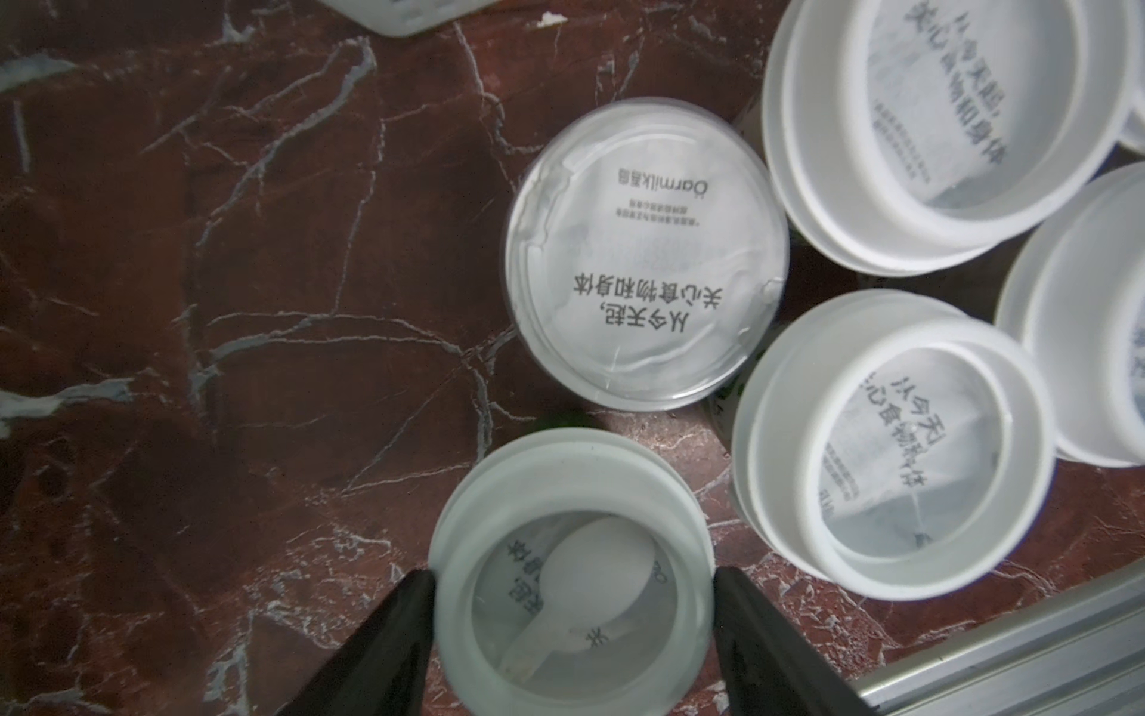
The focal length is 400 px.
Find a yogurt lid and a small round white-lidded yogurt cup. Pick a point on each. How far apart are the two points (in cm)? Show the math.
Yogurt lid: at (646, 232), depth ~ 10.2 cm
Small round white-lidded yogurt cup: at (892, 431), depth ~ 10.1 cm
Offset in the image plane ~ 7.8 cm
Depth offset = 10.2 - 10.1 = 0.1 cm
Distance = sqrt(offset in the image plane**2 + depth offset**2) = sqrt(7.8**2 + 0.1**2) = 7.8 cm
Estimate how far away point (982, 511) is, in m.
0.098
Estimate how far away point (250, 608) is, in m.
0.168
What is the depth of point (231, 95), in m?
0.139
